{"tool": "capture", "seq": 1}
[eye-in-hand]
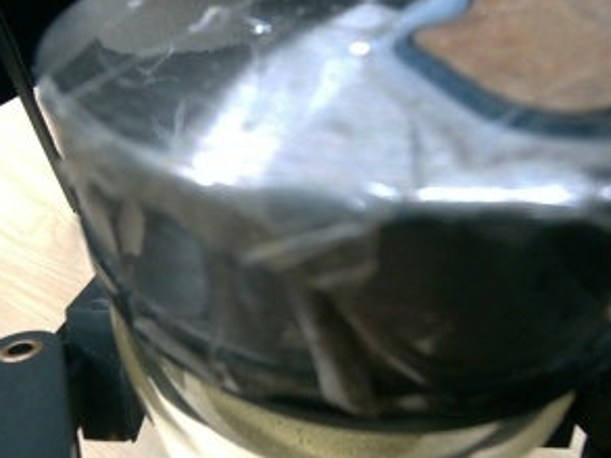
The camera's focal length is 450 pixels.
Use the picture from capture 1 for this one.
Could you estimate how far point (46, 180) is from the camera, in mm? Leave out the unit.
343
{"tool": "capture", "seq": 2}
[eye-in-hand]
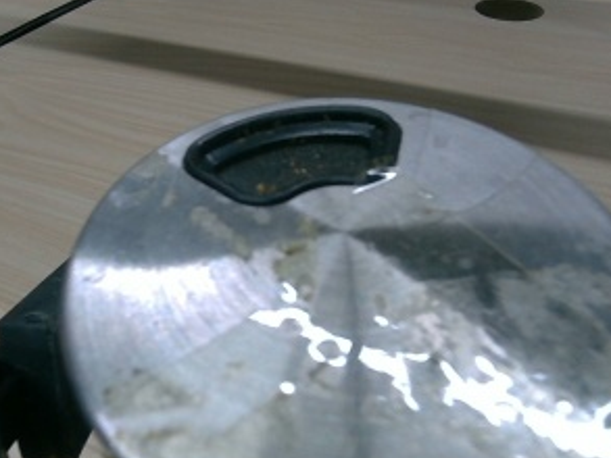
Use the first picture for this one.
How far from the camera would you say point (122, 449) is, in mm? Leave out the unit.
210
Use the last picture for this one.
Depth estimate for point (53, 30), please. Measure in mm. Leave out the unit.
357
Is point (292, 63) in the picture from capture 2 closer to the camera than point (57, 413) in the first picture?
No
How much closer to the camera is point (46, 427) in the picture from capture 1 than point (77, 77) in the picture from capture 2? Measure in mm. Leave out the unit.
243
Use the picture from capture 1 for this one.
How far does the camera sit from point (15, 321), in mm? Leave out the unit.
256
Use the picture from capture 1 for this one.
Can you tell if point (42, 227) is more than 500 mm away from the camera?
No
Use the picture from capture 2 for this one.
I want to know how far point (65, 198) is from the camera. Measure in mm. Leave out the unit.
209
